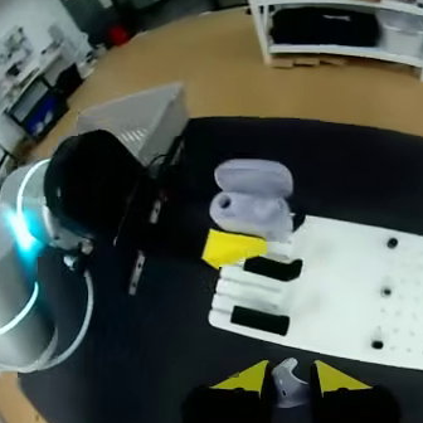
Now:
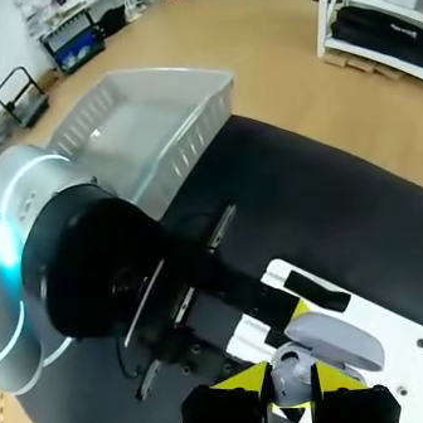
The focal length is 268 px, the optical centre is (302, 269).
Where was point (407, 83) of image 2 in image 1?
[354, 66]
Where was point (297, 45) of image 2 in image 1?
[245, 59]
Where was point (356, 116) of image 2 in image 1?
[314, 107]
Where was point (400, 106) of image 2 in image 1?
[353, 87]
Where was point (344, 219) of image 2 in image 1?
[295, 164]
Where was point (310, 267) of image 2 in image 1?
hidden
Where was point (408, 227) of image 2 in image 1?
[352, 155]
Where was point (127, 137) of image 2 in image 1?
hidden
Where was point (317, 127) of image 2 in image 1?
hidden
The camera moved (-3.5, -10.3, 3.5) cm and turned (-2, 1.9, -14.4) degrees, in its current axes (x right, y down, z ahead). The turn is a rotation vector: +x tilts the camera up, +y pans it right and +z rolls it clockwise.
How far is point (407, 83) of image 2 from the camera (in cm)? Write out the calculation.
In image 1: (354, 66)
Lens distortion: too large to triangulate
Estimated depth ≈ 139.2 cm
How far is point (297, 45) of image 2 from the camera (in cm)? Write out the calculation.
In image 1: (245, 59)
Lens distortion: too large to triangulate
Estimated depth ≈ 147.0 cm
